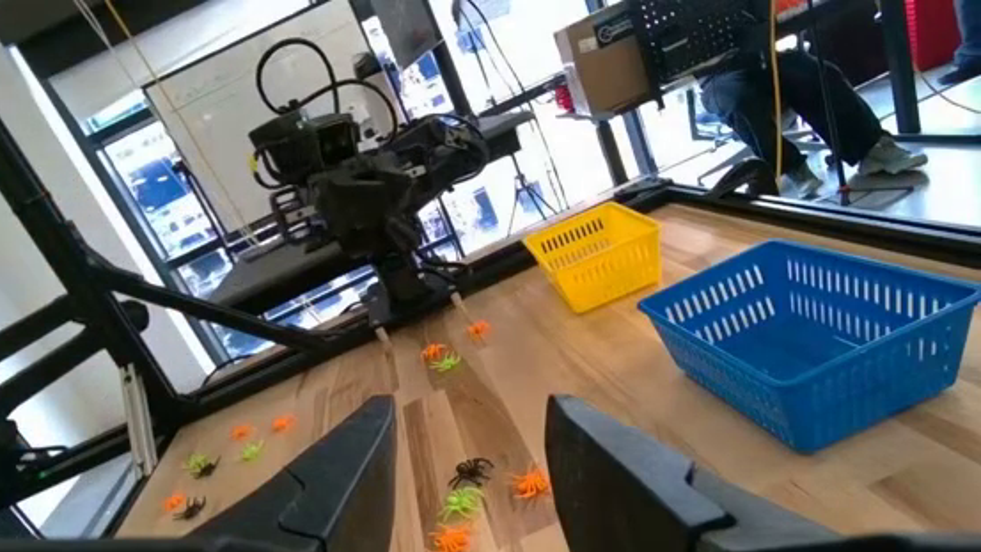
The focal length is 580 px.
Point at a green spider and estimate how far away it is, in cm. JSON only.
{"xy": [462, 503], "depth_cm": 39.3}
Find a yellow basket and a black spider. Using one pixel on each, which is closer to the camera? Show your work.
Yellow basket: pixel (616, 251), depth ≈ 54.5 cm
Black spider: pixel (470, 469), depth ≈ 42.1 cm
Comparison: 42.1 < 54.5
Closer to the camera: black spider
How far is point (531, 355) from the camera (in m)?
0.540
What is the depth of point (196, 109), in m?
2.905
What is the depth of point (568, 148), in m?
3.082
